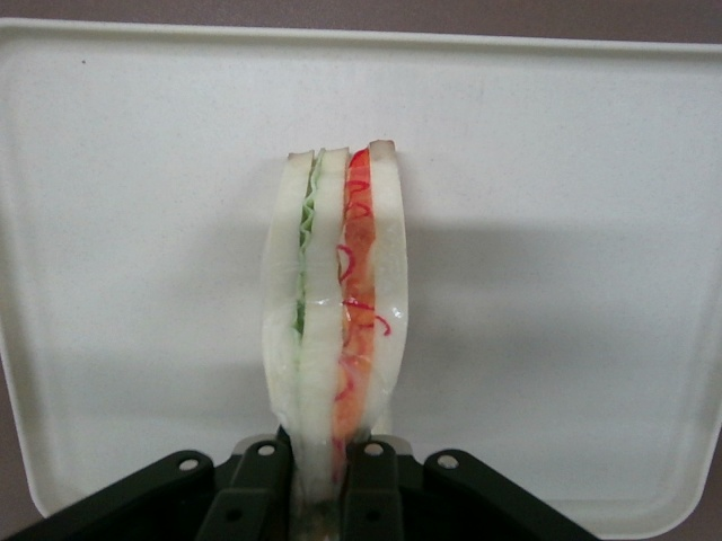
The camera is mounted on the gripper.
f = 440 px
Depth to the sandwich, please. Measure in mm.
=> 146 mm
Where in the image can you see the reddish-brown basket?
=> not in this picture
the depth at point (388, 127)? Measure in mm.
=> 201 mm
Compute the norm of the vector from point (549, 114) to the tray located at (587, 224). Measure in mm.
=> 57 mm
